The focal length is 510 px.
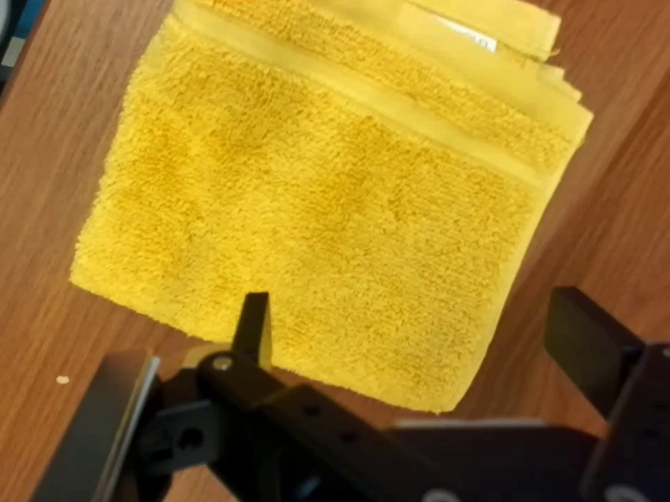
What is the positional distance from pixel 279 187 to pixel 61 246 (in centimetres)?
10.0

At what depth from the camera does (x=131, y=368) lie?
0.348 feet

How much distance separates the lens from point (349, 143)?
22.0 centimetres

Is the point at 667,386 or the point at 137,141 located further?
the point at 137,141

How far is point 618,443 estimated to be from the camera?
0.260ft

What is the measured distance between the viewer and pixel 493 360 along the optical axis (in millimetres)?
259

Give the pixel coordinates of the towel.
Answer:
[323, 202]

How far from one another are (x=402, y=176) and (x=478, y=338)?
0.088 m

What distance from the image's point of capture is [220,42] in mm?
206

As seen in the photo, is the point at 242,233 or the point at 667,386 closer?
the point at 667,386

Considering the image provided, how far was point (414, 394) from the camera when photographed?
0.254 m

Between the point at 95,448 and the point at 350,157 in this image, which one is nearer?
the point at 95,448

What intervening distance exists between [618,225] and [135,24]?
0.235 meters

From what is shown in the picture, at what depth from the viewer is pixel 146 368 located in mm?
106

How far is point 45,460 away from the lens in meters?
0.249

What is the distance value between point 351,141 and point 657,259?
0.162 meters

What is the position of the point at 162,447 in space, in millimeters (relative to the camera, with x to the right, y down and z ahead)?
(-34, 39, 101)

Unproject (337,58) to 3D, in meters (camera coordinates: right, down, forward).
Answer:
(0.001, -0.080, 0.214)
